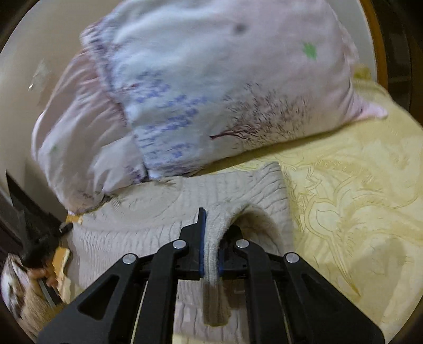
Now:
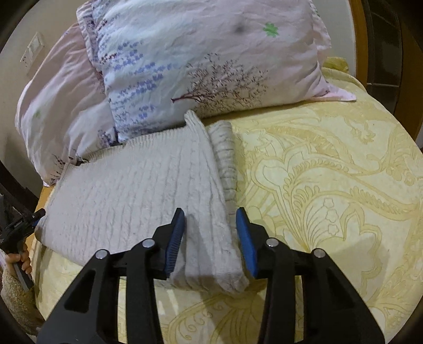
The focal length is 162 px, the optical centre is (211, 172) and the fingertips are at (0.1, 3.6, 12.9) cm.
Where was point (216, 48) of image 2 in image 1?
[256, 77]
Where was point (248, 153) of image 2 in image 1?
[299, 195]
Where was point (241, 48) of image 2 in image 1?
[283, 75]
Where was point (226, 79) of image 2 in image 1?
[270, 112]
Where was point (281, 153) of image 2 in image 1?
[331, 194]
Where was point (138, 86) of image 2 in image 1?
[169, 122]
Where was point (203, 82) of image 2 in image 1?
[245, 116]
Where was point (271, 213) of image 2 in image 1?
[326, 261]
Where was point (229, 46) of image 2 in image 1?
[269, 73]
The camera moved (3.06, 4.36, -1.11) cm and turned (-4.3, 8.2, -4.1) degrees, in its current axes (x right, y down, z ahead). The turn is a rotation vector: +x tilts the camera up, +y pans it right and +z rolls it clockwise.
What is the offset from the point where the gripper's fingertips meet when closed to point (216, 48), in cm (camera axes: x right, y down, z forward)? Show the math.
Same point in image 1: (256, 77)
Lens distortion: too large to triangulate
Estimated depth ≈ 16.7 cm
Right of the camera ≈ 0.7 cm
Down from the camera ≈ -16.1 cm
From the fingertips = (right, down, depth) − fingertips = (0.7, -16.1, 16.7) − (0.1, 3.6, 12.9) = (0.6, -19.7, 3.8) cm
Between the fingers? no
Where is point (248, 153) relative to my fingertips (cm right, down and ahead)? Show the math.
Same point in image 1: (299, 195)
Lens distortion: too large to triangulate
Estimated depth ≈ 19.2 cm
Right of the camera = (x − centre x) × depth ÷ focal length = (248 − 211) × 19.2 ÷ 162 = 4.4 cm
Down from the camera = (y − centre y) × depth ÷ focal length = (153 − 172) × 19.2 ÷ 162 = -2.3 cm
From the fingertips = (right, down, depth) − fingertips = (4.4, -2.3, 19.2) − (0.1, 3.6, 12.9) = (4.3, -5.9, 6.3) cm
Between the fingers? no
